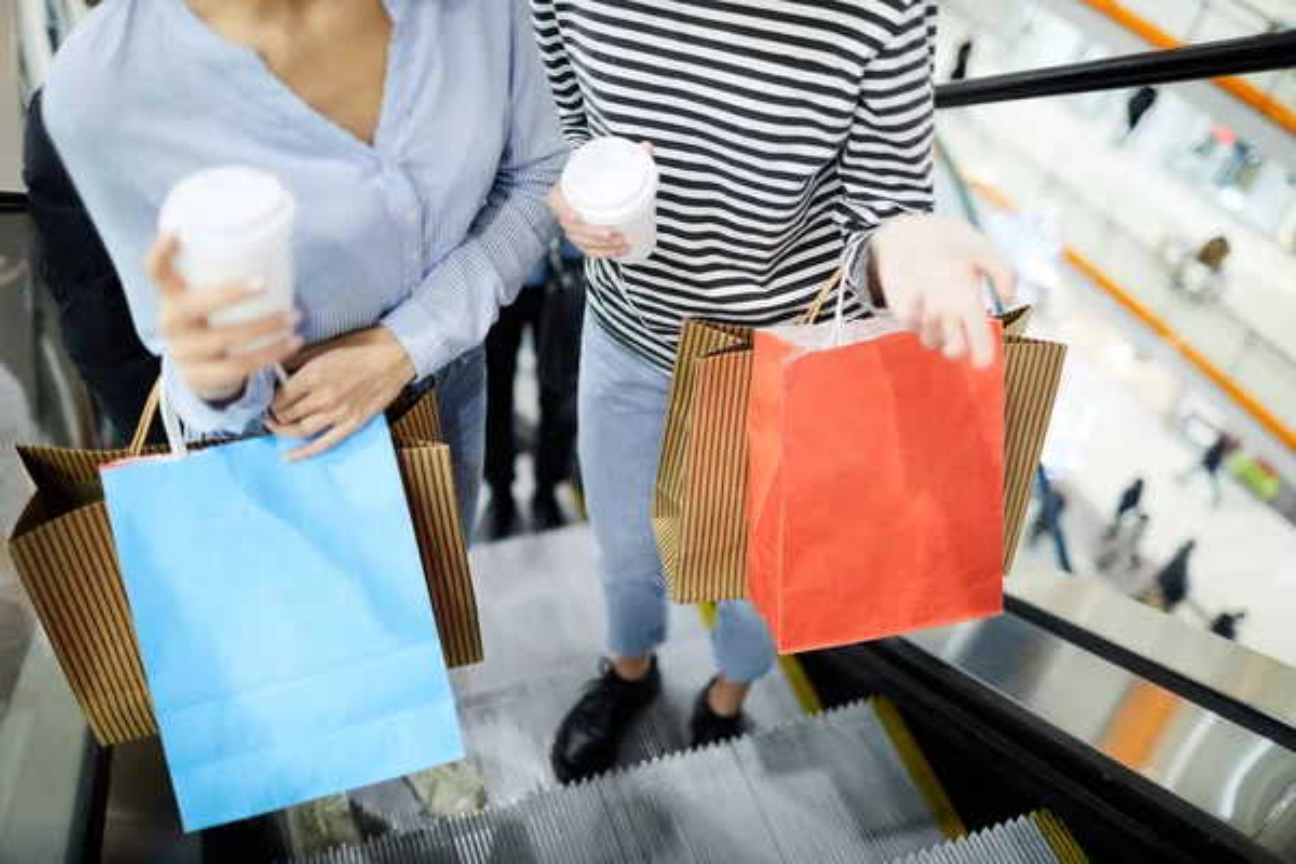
Of the white plastic cup lid located at [225, 204] and the blue paper bag located at [281, 621], the one nearer the lens is the white plastic cup lid.
Straight-line distance, the white plastic cup lid located at [225, 204] to the disposable coffee cup located at [234, 240]: 24 mm.
Relative to the camera, the red shopping bag located at [869, 484] sits at a depth of 1156 mm.
